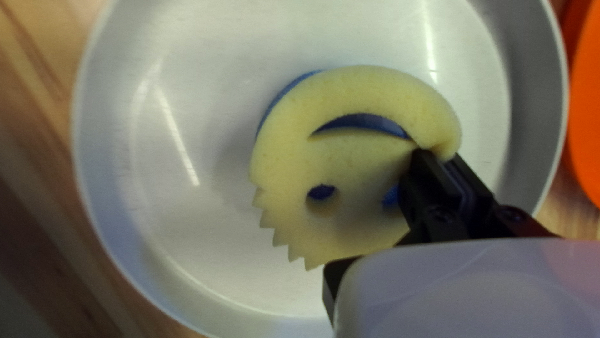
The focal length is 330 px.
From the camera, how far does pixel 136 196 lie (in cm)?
17.5

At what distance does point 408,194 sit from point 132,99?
133mm

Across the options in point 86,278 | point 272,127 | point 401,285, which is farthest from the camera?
point 86,278

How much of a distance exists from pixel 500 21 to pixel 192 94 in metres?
0.16

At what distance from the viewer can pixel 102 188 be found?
0.16 m

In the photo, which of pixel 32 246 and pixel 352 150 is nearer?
pixel 352 150

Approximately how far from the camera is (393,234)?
0.536 feet

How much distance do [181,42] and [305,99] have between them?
67 mm

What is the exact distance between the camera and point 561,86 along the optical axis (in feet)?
0.56

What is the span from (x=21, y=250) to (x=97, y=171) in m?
0.08

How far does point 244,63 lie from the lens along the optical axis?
0.525 ft

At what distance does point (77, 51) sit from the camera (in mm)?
148

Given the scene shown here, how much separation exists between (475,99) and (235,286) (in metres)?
0.18

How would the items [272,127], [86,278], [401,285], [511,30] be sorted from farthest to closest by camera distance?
[86,278] → [511,30] → [272,127] → [401,285]

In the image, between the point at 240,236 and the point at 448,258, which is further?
the point at 240,236

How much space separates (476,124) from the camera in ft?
0.64

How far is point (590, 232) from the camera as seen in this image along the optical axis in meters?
0.25

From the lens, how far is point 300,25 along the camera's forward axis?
0.16m

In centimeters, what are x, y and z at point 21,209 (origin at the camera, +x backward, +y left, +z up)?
(-17.2, 14.4, -1.8)

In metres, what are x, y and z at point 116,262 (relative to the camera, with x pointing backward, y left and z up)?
(-0.165, 0.091, -0.044)

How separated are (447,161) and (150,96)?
138 millimetres

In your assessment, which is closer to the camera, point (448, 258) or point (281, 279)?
point (448, 258)

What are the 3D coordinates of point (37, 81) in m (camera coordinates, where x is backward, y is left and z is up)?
(-0.150, 0.118, 0.043)
